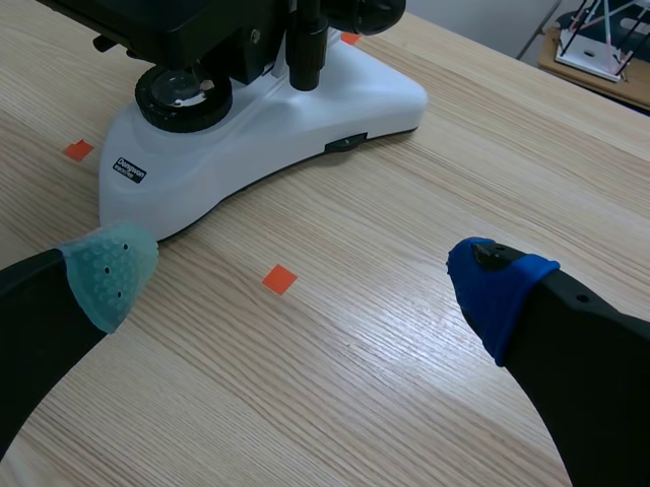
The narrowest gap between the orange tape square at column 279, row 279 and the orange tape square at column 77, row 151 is 19.6 centimetres.
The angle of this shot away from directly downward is 29 degrees.
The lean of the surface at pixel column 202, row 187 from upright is 5 degrees.
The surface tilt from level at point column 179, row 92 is 3 degrees.
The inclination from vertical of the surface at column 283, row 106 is 65 degrees.
